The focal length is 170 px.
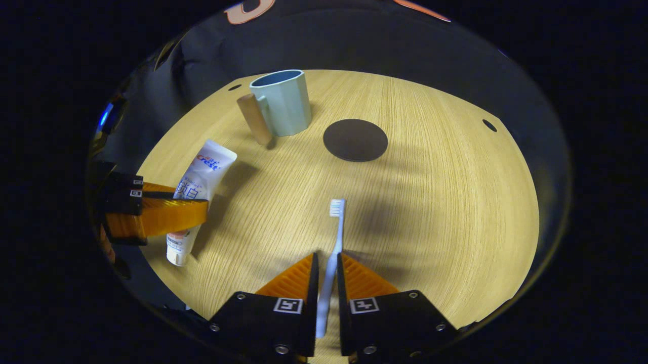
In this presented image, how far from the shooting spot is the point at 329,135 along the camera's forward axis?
0.670 feet

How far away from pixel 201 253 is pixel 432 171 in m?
0.304

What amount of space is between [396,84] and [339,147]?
316 mm

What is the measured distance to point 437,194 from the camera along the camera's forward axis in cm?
15.2

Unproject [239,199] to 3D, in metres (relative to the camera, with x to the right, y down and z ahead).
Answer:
(-0.100, 0.017, 0.168)

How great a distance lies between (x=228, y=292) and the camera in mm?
112

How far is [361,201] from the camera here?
0.156m

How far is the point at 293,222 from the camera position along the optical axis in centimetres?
15.0

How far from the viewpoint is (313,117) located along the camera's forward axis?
0.757ft

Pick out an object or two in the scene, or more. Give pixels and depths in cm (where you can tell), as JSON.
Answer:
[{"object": "coaster", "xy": [356, 140], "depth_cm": 19.5}, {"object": "cup", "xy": [281, 101], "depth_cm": 15.8}, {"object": "black booth wall", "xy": [355, 50]}, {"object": "white toothbrush", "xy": [330, 275], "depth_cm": 12.1}]

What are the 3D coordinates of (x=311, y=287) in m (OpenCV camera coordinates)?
(-0.010, 0.075, 0.087)

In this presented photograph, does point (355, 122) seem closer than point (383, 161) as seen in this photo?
No

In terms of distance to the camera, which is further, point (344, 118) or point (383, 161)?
point (344, 118)

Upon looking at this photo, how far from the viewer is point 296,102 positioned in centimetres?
17.0

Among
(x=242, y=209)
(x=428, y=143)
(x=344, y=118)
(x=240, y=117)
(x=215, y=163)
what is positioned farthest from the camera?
(x=240, y=117)

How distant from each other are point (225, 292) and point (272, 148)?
0.213 metres

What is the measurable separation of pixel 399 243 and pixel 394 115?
8.69 inches

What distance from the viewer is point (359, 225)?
14.5cm
